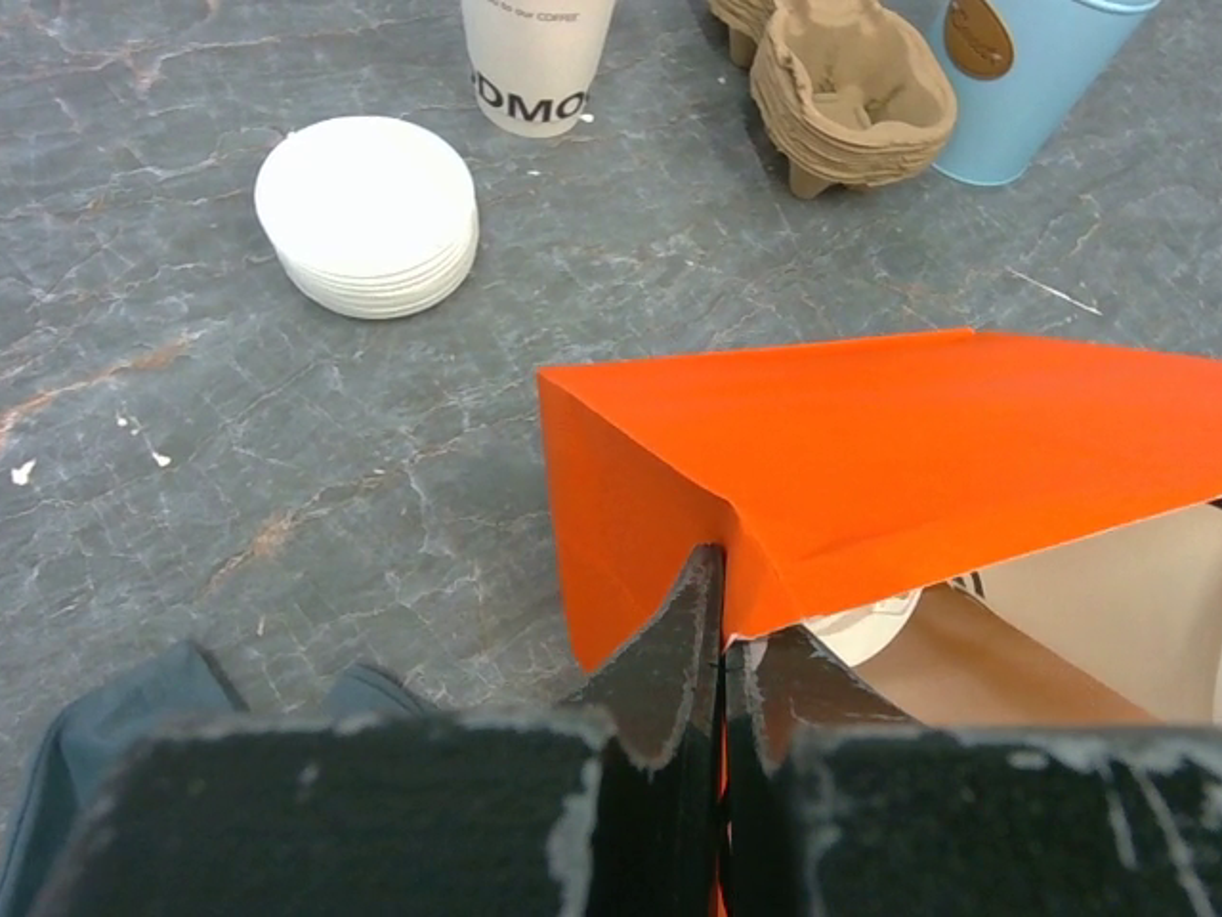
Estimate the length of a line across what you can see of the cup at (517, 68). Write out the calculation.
Physical span ≈ 6.4 cm
Endpoints: (472, 68), (596, 68)
Span in the image = 596 - 472 = 124 px
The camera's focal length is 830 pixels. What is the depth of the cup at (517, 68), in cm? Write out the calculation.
Depth = focal length · physical span / span in the image = 830 · 6.4 / 124 = 42.8 cm
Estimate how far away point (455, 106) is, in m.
0.460
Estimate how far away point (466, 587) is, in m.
0.357
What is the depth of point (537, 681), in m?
0.349
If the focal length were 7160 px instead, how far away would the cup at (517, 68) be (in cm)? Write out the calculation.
Depth = focal length · physical span / span in the image = 7160 · 6.4 / 124 = 369.5 cm
